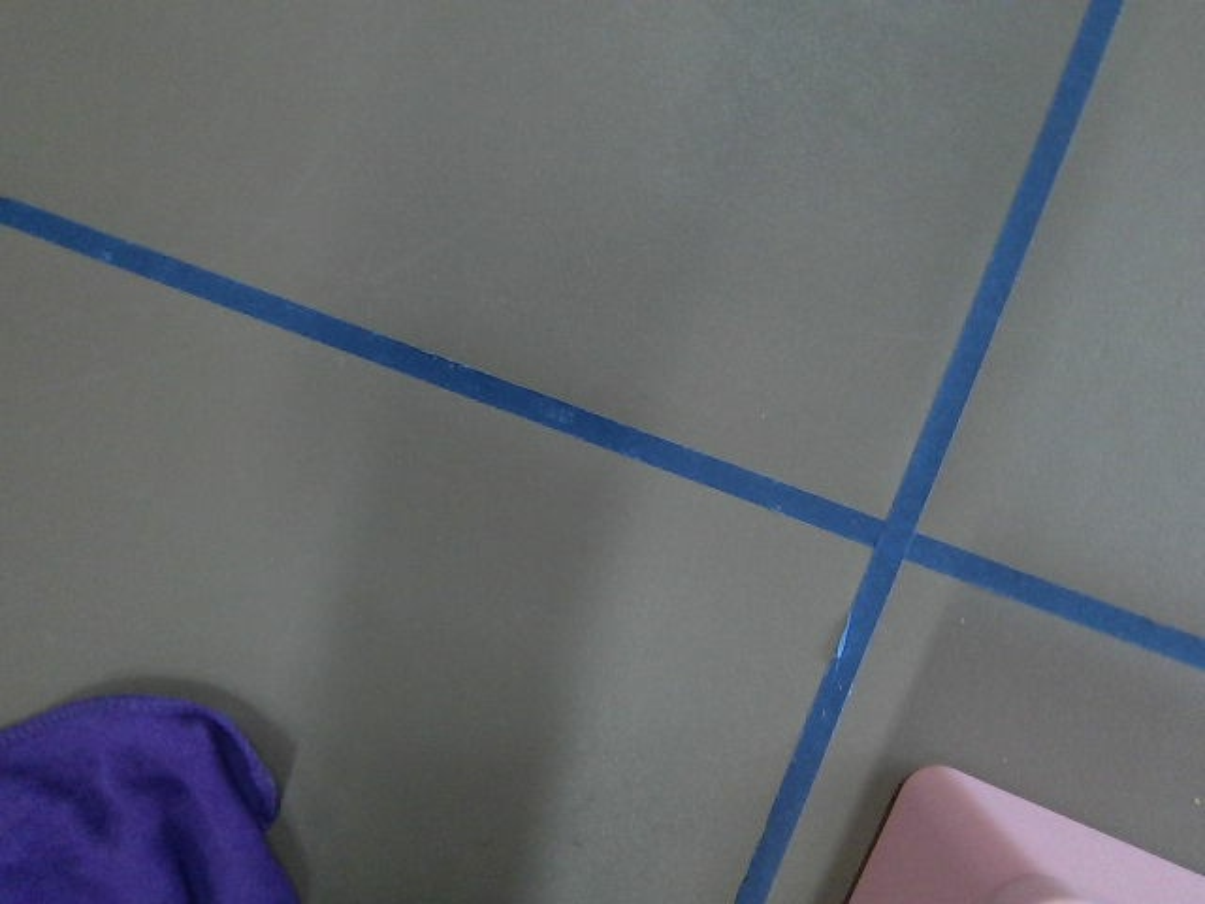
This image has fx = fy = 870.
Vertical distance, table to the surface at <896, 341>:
0.00 m
